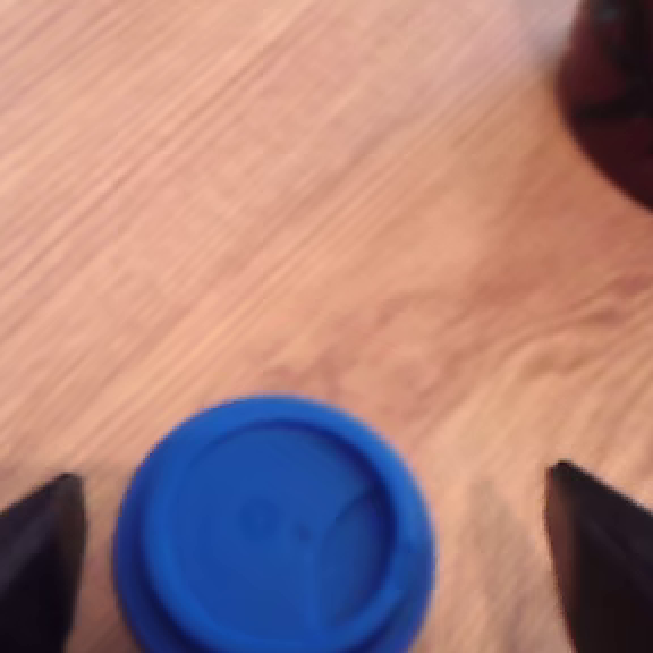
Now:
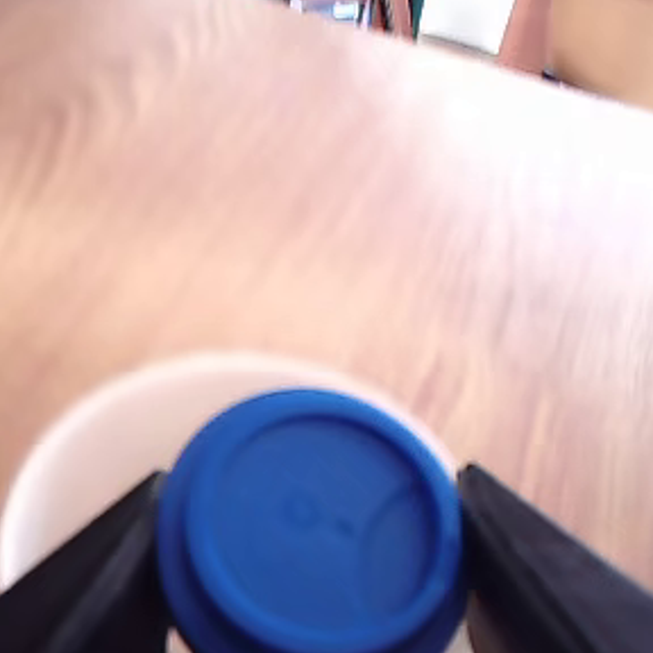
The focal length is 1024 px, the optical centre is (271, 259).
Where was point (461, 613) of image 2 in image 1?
on the gripper
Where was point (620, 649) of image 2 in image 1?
on the gripper
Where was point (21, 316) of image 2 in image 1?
out of view
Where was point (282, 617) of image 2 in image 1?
moved
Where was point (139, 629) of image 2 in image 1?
on the gripper
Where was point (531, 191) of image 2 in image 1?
out of view
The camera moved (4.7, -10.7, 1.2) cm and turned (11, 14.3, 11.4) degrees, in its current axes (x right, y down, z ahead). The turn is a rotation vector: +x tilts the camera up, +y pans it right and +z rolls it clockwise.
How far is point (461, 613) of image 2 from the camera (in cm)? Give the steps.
Same point in image 1: it moves with the camera, so can't triangulate
Depth ~ 10.5 cm
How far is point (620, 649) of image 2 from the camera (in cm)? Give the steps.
Same point in image 1: it moves with the camera, so can't triangulate
Depth ~ 8.5 cm
